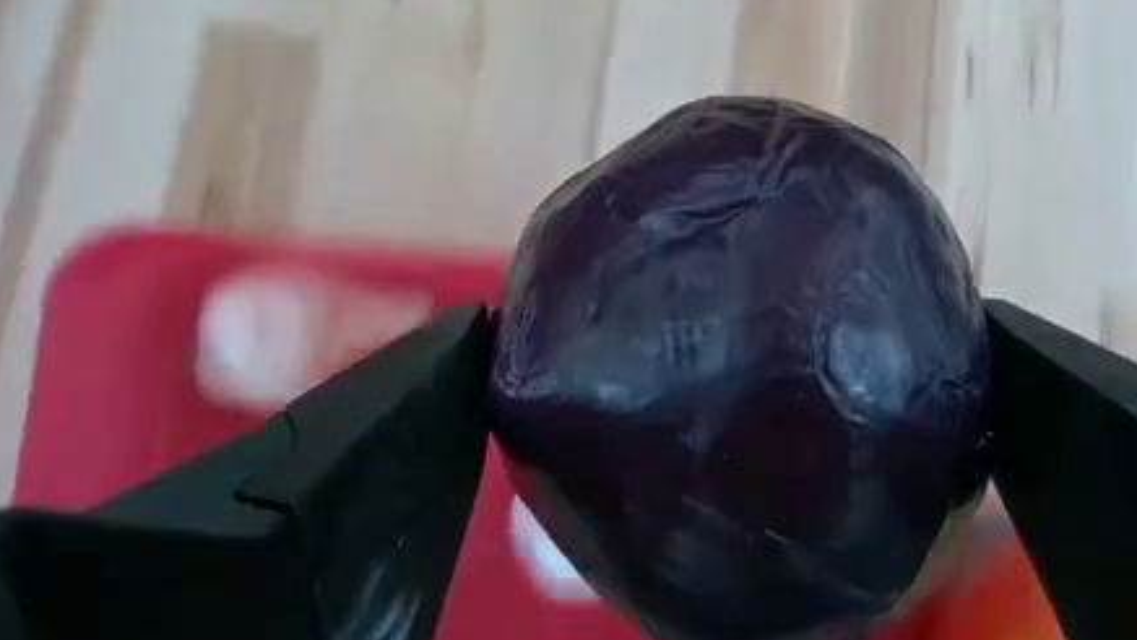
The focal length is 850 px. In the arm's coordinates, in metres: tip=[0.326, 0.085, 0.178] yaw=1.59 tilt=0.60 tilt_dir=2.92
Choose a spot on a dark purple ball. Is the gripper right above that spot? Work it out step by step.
Dark purple ball: pixel (737, 370)
Spot straight below the gripper: (732, 344)
Offset right in the image ~ -0.006 m
Offset up in the image ~ -0.004 m
Image right, in the arm's axes = (cos(yaw), sin(yaw)) = (cos(1.59), sin(1.59)) = (-0.019, 1.000)
Image up, in the arm's axes = (-sin(yaw), cos(yaw)) = (-1.000, -0.019)
Move = offset right * image right + offset up * image up = -0.006 * (-0.019, 1.000) + (-0.004) * (-1.000, -0.019) = (0.004, -0.006) m
Target = tip + move = (0.326, 0.085) + (0.004, -0.006) = (0.330, 0.079) m
Length of the move = sqrt(0.004**2 + (-0.006)**2) = 0.007 m
Lined up (within 0.02 m)? 0.007 < 0.02, so yes
